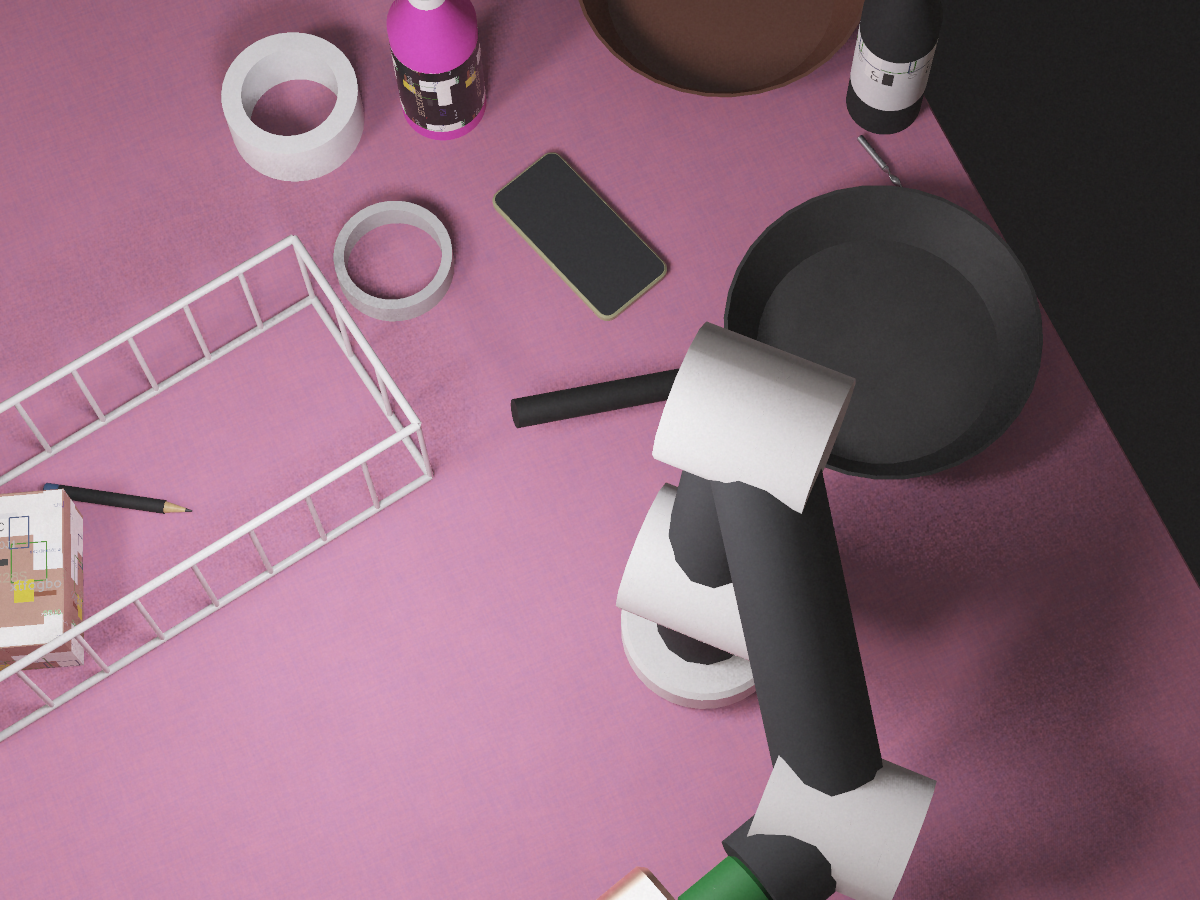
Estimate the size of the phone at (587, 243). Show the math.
Actual size ~ 14.1 cm
Opposite edges: (520, 173), (639, 297)
Size in the image = sqrt((639 - 520)**2 + (297 - 173)**2) = 172 px
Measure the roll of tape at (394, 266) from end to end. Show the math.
Actual size ~ 9.6 cm
Opposite edges: (394, 201), (394, 320)
Size in the image = 320 - 201 = 119 px
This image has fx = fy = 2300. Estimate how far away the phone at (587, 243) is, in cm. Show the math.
Depth = focal length * actual size / size in the image = 2300 * 14.1 / 172 = 188.5 cm
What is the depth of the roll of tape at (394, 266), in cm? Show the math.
Depth = focal length * actual size / size in the image = 2300 * 9.6 / 119 = 185.5 cm
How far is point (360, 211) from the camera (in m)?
1.792
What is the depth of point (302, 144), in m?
1.786
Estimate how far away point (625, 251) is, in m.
1.796
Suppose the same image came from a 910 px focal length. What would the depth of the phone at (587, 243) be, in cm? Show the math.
Depth = focal length * actual size / size in the image = 910 * 14.1 / 172 = 74.6 cm
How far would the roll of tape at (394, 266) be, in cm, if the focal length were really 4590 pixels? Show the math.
Depth = focal length * actual size / size in the image = 4590 * 9.6 / 119 = 370.3 cm
